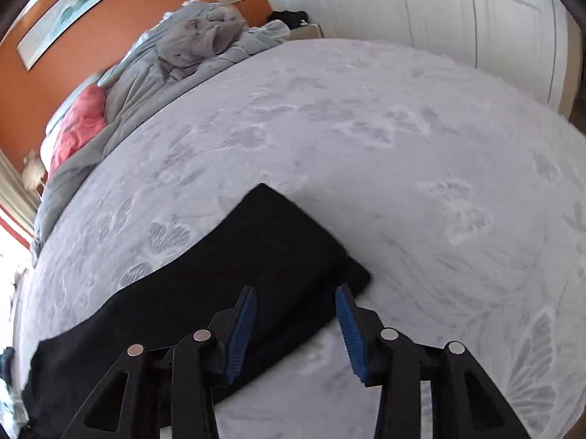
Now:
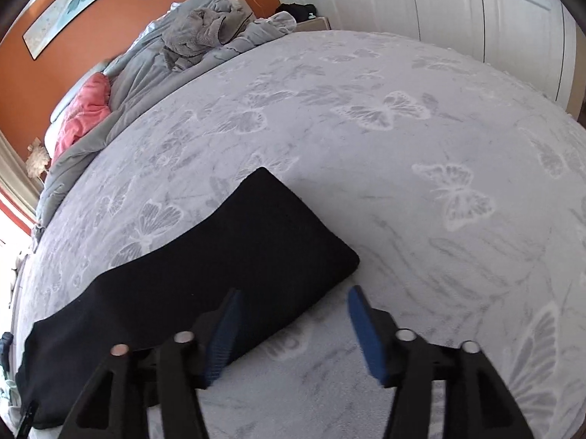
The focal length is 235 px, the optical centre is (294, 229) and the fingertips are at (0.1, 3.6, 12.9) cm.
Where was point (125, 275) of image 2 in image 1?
[135, 292]
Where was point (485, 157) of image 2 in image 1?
[483, 171]
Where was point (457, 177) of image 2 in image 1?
[458, 192]
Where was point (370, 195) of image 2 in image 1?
[378, 214]
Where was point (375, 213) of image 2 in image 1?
[384, 232]
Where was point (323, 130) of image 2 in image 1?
[328, 147]
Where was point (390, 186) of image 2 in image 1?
[396, 204]
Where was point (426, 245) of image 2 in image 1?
[432, 260]
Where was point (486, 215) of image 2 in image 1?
[485, 229]
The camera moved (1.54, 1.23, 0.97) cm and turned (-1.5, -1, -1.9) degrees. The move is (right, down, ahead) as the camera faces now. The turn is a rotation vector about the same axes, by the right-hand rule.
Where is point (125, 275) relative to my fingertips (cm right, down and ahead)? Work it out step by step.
In image 1: (135, 292)
Lens distortion: too large to triangulate
Depth ~ 19.1 cm
Right of the camera ~ -17.3 cm
Down from the camera ~ 4.7 cm
From the fingertips = (right, down, depth) - fingertips = (-17.3, 4.7, 19.1) - (0.1, 3.6, 12.9) = (-17.4, 1.1, 6.2) cm
Between the fingers? no
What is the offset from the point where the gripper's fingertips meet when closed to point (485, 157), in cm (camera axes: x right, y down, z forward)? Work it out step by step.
In image 1: (483, 171)
Lens distortion: too large to triangulate
Depth ~ 16.9 cm
Right of the camera ~ 19.3 cm
Down from the camera ~ -7.3 cm
From the fingertips = (right, down, depth) - fingertips = (19.3, -7.3, 16.9) - (0.1, 3.6, 12.9) = (19.2, -10.9, 4.0) cm
Between the fingers? no
